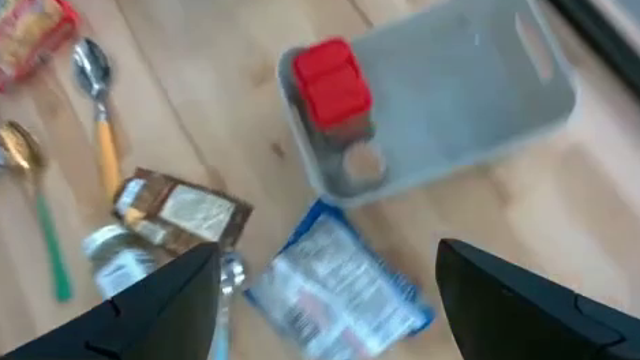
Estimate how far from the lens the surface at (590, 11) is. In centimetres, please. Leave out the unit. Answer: 39.7
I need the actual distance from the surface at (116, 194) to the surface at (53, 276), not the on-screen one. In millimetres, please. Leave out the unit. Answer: 125
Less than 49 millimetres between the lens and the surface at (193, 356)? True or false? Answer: False.
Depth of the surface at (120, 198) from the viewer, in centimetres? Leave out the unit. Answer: 40.2
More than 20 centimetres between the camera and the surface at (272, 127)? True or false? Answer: True.
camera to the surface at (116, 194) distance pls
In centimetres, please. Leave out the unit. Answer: 40.7
